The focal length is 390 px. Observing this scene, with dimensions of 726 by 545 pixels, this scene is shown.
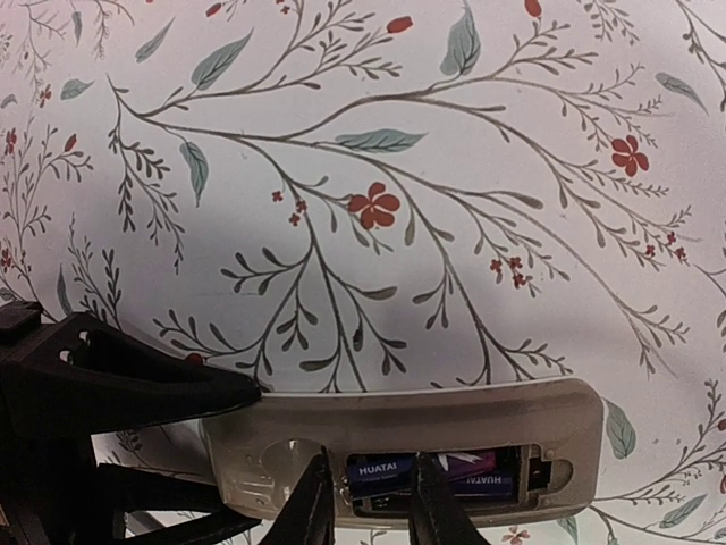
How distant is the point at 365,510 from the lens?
104 millimetres

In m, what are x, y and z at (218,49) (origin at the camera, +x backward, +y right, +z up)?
(-0.133, -0.060, 0.090)

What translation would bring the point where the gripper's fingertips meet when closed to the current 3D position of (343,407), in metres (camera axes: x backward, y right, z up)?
(-0.016, -0.008, 0.012)

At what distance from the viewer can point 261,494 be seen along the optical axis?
0.11m

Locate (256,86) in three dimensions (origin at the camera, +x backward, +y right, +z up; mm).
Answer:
(-129, -40, 68)

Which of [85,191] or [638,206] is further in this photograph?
[85,191]

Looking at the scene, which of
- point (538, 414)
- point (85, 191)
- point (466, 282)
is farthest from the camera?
point (85, 191)

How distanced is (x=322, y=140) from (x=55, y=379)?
11.0 cm

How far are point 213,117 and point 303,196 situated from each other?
0.05 metres

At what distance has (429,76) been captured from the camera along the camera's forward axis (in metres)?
0.12

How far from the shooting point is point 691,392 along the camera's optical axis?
10.1 cm

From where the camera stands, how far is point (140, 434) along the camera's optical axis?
0.488 feet

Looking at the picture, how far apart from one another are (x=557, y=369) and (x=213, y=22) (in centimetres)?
18.8

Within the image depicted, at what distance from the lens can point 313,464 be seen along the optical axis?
3.33 inches

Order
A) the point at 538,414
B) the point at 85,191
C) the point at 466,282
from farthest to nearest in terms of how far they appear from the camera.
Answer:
the point at 85,191, the point at 466,282, the point at 538,414

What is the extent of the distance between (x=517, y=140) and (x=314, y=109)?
6.9 cm

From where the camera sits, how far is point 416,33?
0.383ft

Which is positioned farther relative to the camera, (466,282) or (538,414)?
(466,282)

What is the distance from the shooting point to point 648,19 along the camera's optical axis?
0.10 metres

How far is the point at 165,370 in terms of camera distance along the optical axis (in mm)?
120

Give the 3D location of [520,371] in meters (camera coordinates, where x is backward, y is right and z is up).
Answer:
(-0.115, 0.050, -0.033)

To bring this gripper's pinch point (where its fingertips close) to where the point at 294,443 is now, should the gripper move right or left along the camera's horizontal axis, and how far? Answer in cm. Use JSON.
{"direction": "left", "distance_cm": 2.3}

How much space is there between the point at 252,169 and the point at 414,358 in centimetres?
8.5

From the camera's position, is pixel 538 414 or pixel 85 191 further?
pixel 85 191

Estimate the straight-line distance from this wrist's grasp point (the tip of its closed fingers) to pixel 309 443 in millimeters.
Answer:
22

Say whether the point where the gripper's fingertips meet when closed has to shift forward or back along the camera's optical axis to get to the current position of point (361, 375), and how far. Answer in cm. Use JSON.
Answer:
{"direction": "forward", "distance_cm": 3.2}

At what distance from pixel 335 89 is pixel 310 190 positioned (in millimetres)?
37
